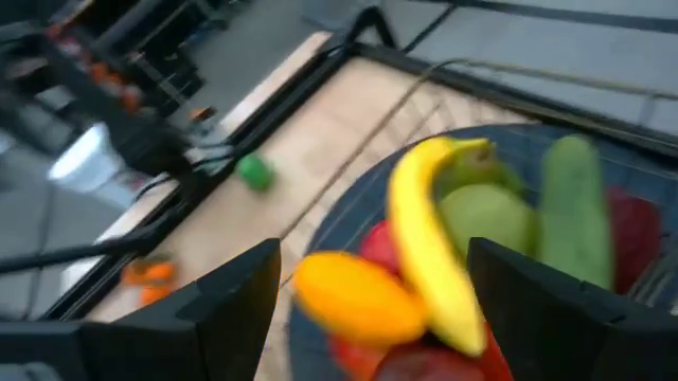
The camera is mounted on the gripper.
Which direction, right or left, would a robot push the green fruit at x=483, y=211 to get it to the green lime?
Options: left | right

left

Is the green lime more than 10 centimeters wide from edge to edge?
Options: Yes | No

No

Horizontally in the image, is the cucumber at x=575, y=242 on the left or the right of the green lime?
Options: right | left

right

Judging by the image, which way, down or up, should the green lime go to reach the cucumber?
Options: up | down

down

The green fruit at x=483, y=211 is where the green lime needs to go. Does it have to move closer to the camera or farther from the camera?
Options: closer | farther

closer

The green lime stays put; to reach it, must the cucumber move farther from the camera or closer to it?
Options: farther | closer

farther

